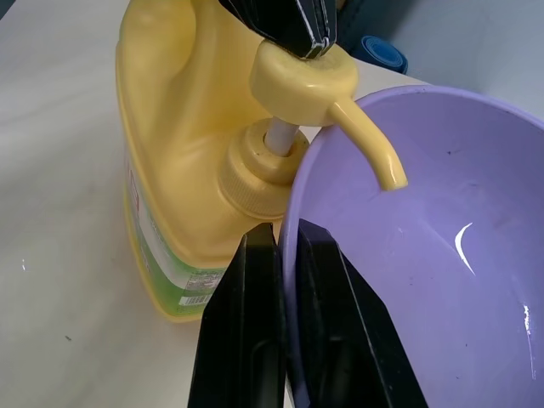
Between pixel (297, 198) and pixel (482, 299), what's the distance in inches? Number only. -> 4.1
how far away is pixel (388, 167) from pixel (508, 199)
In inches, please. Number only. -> 3.5
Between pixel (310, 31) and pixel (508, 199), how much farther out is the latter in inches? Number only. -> 2.0
